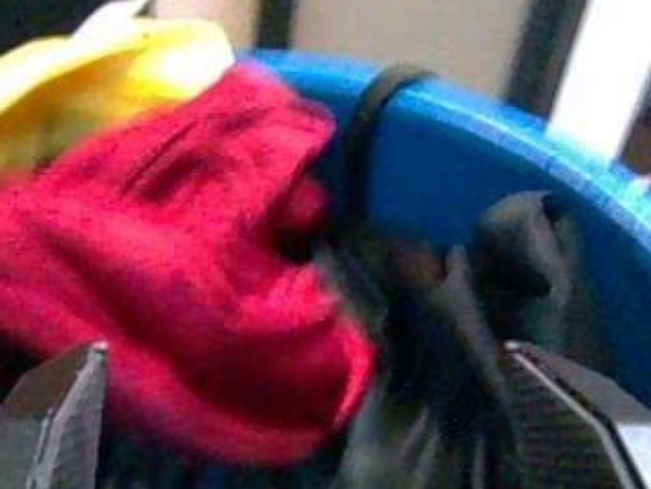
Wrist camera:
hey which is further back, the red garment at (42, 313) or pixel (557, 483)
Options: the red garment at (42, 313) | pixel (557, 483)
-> the red garment at (42, 313)
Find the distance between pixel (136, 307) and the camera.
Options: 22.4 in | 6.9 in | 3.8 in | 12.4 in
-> 6.9 in
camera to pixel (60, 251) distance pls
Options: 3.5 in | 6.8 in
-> 6.8 in
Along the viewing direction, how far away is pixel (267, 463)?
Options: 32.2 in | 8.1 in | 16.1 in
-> 8.1 in
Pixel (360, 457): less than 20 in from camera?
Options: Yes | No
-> Yes
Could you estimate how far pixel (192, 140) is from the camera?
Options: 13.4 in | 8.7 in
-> 8.7 in
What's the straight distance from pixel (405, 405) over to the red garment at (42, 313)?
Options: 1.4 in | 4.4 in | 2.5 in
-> 4.4 in
